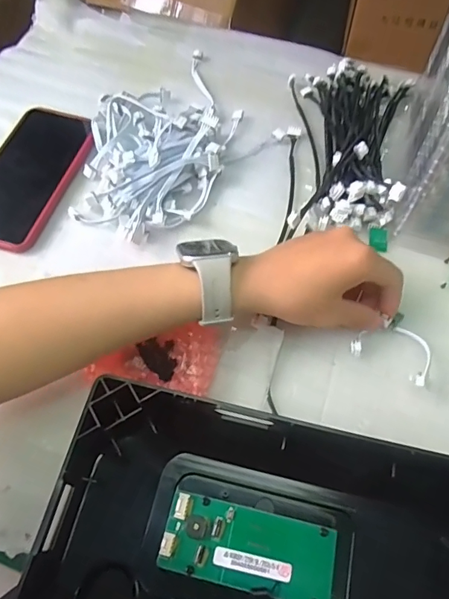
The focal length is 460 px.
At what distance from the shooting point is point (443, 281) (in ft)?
1.31

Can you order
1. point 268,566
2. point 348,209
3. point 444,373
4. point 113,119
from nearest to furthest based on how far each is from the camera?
point 268,566 < point 444,373 < point 348,209 < point 113,119

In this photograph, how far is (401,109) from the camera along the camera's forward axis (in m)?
0.51

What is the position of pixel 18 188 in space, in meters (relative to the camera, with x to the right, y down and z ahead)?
(-0.201, -0.108, 0.445)

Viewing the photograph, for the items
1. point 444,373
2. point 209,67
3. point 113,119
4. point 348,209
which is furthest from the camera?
point 209,67

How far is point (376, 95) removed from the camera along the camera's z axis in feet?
1.63

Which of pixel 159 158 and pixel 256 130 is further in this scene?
pixel 256 130

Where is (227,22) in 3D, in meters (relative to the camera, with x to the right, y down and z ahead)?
(0.009, -0.728, 1.199)

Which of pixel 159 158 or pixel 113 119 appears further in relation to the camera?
pixel 113 119

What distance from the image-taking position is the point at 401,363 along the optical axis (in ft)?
1.18

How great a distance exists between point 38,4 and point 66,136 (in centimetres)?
22.0

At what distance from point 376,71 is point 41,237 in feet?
1.33

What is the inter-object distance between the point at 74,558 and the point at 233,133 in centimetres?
39.7

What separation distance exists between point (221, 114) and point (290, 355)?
0.902 ft

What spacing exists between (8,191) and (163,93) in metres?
0.19

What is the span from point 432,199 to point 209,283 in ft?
0.73

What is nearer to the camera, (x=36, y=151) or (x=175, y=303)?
(x=175, y=303)

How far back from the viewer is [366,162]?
436 mm

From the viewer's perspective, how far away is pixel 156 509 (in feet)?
1.02

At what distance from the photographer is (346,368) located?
1.186ft

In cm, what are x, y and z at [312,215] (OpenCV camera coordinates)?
(8.0, -7.7, 41.8)

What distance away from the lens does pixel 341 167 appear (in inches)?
16.77

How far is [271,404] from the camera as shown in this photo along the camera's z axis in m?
0.35
